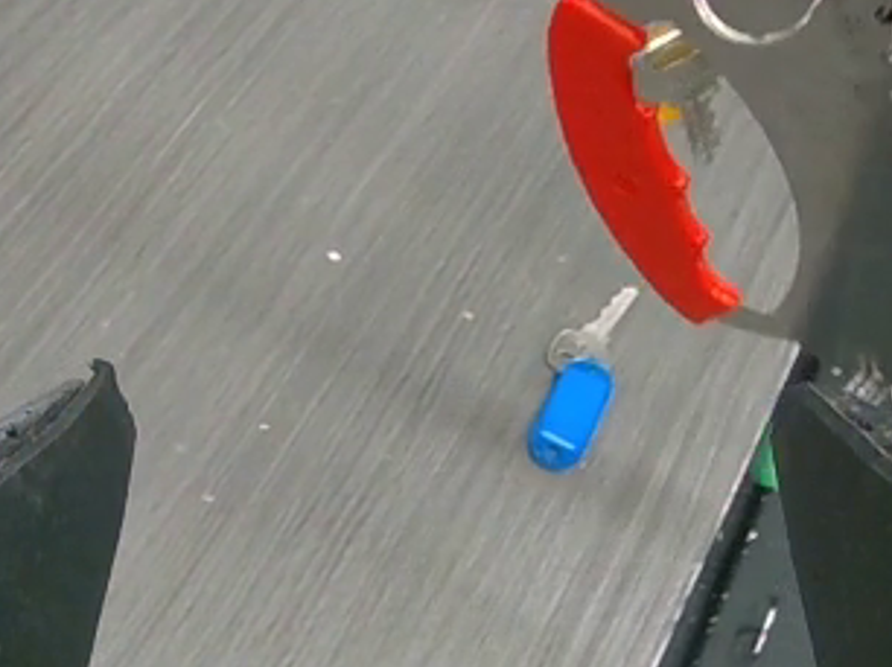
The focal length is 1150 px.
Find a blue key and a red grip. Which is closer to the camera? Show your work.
Blue key: at (561, 435), depth ≈ 44.6 cm
Red grip: at (634, 179), depth ≈ 26.6 cm
Comparison: 26.6 < 44.6
Closer to the camera: red grip
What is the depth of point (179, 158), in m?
0.50
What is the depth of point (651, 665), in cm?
41.5
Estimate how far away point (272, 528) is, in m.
0.42
